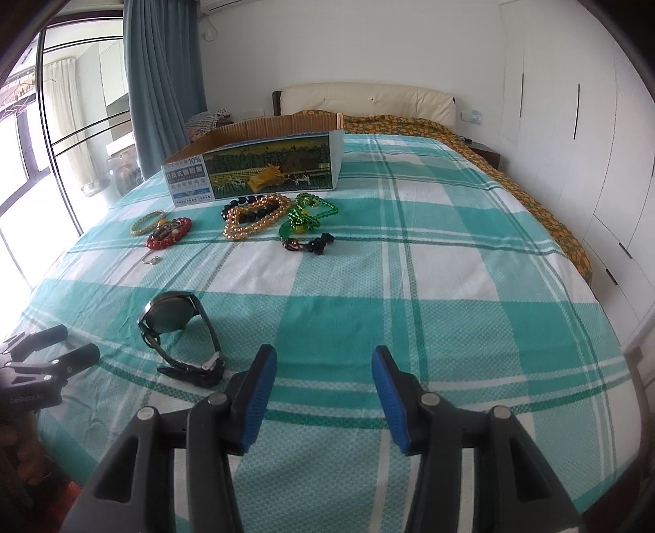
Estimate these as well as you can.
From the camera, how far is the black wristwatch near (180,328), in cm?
17.3 cm
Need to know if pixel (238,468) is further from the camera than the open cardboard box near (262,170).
No
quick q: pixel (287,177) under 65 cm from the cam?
Yes
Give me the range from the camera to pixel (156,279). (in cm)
22.6 cm
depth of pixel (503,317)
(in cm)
16.0 cm
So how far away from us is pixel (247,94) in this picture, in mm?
1949 mm
